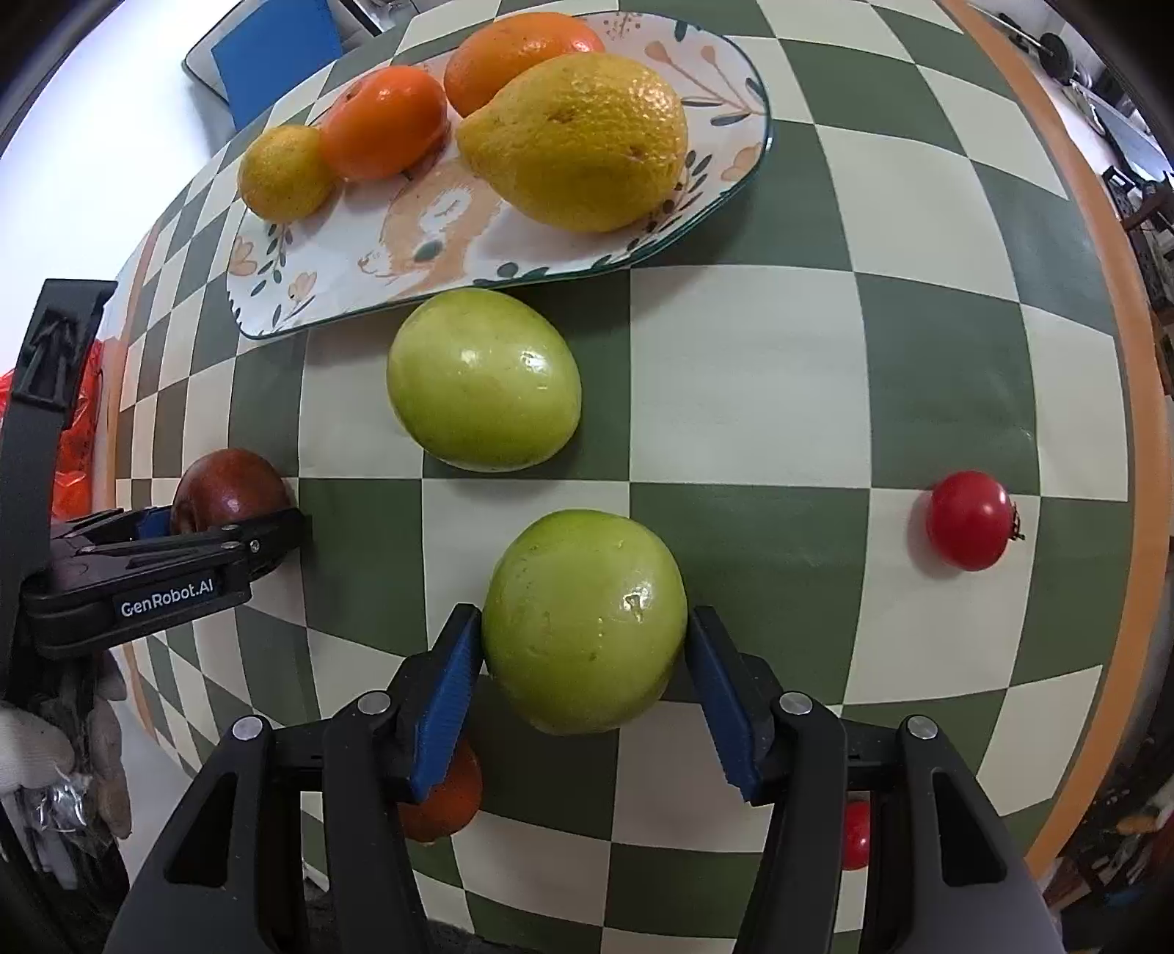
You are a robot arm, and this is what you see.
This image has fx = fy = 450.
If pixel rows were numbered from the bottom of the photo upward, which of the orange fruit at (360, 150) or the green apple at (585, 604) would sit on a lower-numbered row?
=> the green apple
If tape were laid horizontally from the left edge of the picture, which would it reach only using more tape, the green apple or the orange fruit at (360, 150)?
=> the green apple
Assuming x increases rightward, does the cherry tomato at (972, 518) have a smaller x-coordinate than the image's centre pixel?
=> no
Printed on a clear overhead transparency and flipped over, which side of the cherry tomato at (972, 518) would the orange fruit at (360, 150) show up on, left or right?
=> right
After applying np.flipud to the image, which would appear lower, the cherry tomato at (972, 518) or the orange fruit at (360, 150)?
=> the orange fruit
